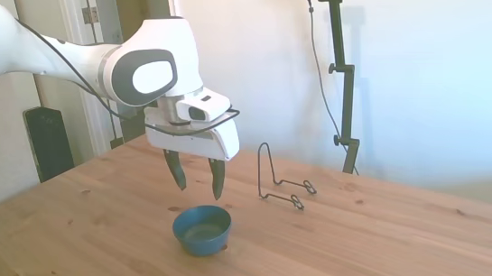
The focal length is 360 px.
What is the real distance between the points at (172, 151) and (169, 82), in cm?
18.9
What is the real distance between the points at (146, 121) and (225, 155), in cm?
18.3
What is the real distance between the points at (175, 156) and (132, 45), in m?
0.257
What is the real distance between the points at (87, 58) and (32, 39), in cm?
9.3
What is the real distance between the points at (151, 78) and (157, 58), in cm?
3.1
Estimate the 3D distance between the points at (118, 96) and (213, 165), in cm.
22.0
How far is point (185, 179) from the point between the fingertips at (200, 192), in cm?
4.5
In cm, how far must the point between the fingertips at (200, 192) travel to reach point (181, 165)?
6.5
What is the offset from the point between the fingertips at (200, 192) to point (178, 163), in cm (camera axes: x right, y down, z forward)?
-4.5, -5.6, 0.4
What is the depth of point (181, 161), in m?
0.711
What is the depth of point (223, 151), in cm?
59.6
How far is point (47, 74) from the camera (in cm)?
56.2
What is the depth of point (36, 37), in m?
0.535
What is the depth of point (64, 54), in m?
0.571
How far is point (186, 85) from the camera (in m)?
0.594
